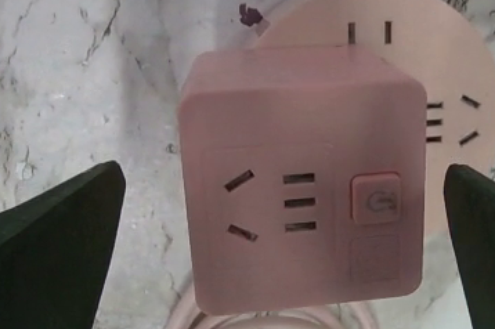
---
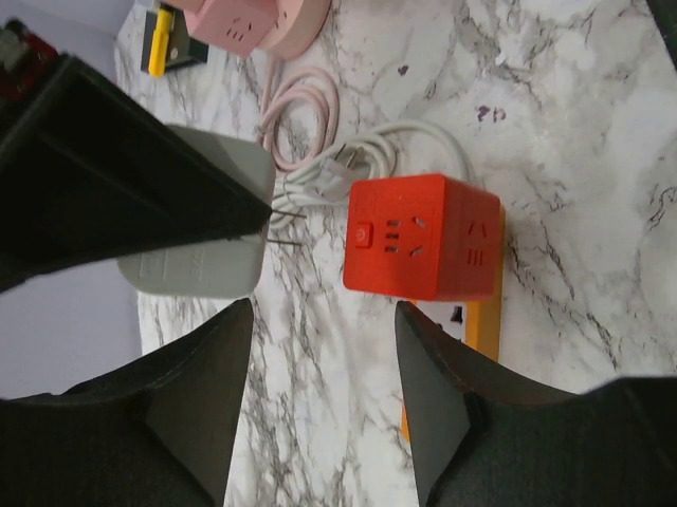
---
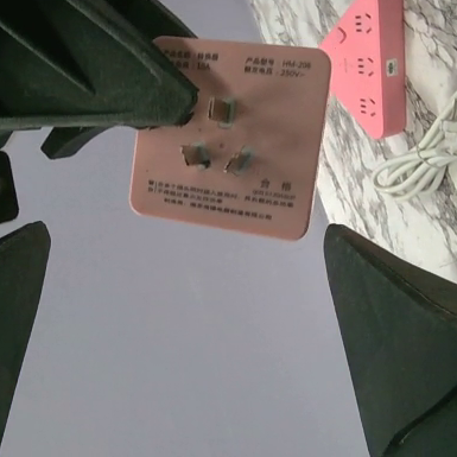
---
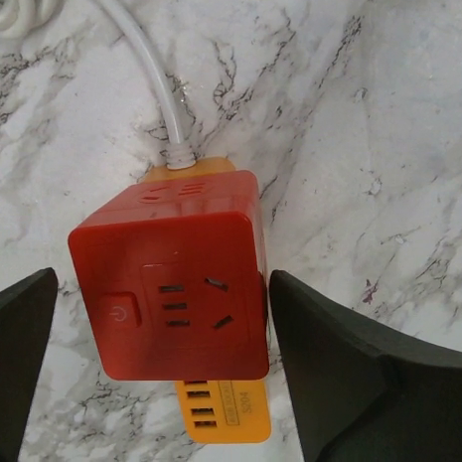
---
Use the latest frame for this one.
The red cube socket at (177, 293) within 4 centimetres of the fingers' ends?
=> yes
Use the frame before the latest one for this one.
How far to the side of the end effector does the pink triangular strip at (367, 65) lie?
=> For the pink triangular strip at (367, 65): 16.8 centimetres to the right.
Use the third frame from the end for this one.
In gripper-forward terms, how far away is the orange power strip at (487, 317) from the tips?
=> 4.8 centimetres forward.
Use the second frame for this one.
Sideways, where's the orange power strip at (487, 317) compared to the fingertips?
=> 9.2 centimetres to the right to line up with the orange power strip at (487, 317).
